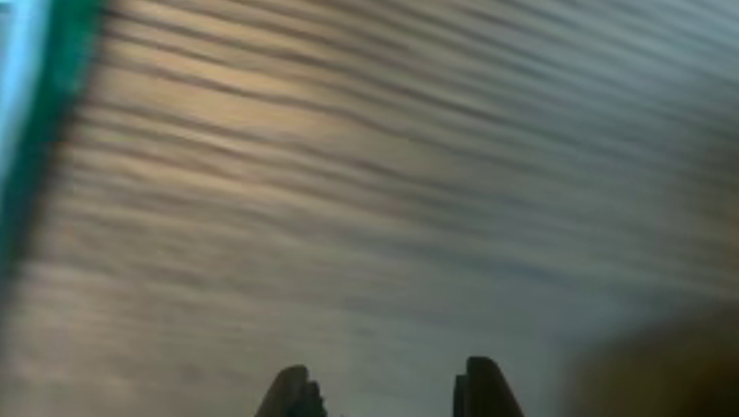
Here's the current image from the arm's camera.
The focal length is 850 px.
Along the viewing direction, how far away is the point at (315,6) (meters)? Answer in a sentence.
Answer:
Judging by eye, the point at (315,6) is 0.112 m from the camera.
depth of the point at (300,32)
I need it in meters. Tell me briefly.
Answer:
The point at (300,32) is at a depth of 0.113 m.
What's the distance from my viewpoint to the point at (197,234) (meters)? Answer in a sentence.
Answer:
The distance between the lens and the point at (197,234) is 0.123 m.
How far is the point at (77,64) from me, looking through this camera (meters)? Answer in a sentence.
Answer:
The distance from the camera to the point at (77,64) is 0.106 m.
How far does the point at (593,6) lie from the point of view of this shot (meters)? Answer in a sentence.
Answer:
The range from the camera to the point at (593,6) is 0.122 m.
At what distance from the camera does the point at (229,232) appear (meters)? Answer in a sentence.
Answer:
The distance between the lens and the point at (229,232) is 0.124 m.
